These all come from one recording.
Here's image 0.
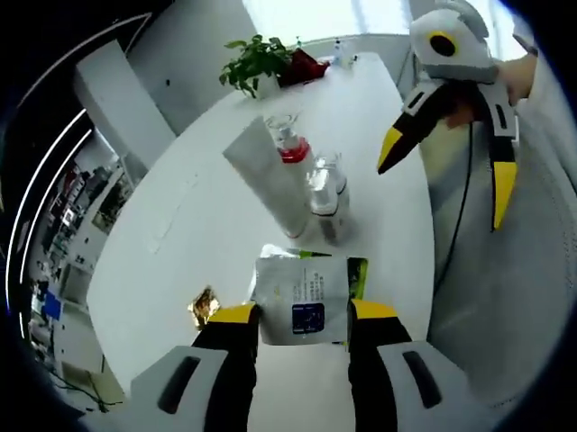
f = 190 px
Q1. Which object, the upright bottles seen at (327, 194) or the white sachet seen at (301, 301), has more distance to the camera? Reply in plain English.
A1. the upright bottles

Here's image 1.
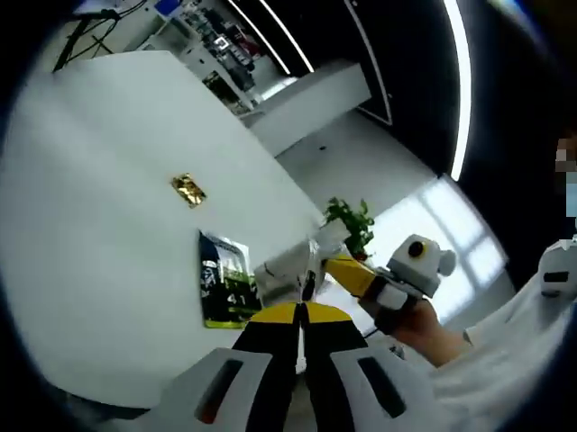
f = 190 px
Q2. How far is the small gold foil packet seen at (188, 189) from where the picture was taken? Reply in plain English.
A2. Depth: 12.0 inches.

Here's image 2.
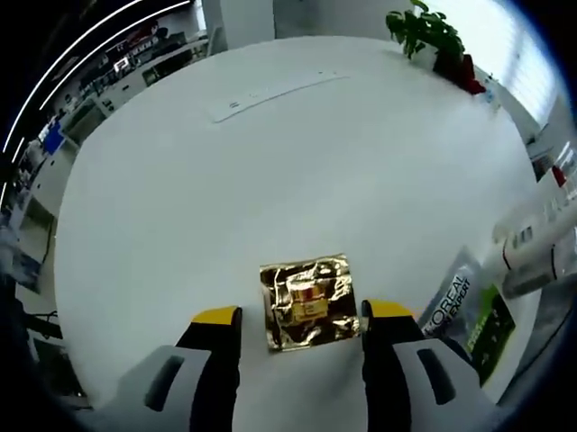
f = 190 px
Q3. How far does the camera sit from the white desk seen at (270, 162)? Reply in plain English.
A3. It's roughly 7.3 inches from the lens.

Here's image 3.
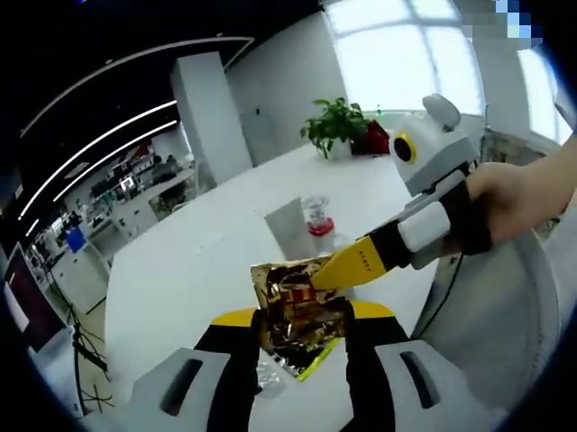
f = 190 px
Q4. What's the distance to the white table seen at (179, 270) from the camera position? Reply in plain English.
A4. Estimated at 19.4 inches.

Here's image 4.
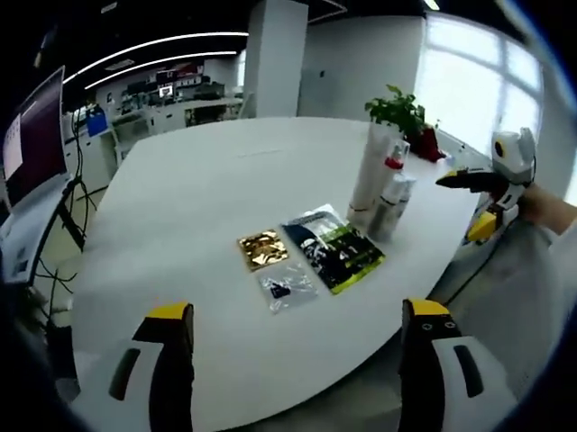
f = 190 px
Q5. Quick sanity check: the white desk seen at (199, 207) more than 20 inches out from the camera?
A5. no

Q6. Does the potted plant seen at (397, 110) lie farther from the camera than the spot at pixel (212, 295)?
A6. yes

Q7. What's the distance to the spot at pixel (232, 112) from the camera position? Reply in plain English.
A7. Roughly 109.4 inches.

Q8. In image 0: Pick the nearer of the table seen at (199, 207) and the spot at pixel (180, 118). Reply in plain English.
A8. Closer: the table seen at (199, 207)

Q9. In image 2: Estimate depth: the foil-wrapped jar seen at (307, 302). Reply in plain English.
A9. Roughly 4.8 inches from the viewpoint.

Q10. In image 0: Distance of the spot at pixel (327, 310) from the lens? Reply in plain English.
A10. Approximately 4.5 inches.

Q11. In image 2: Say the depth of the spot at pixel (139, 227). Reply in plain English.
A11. 6.2 inches from the camera.

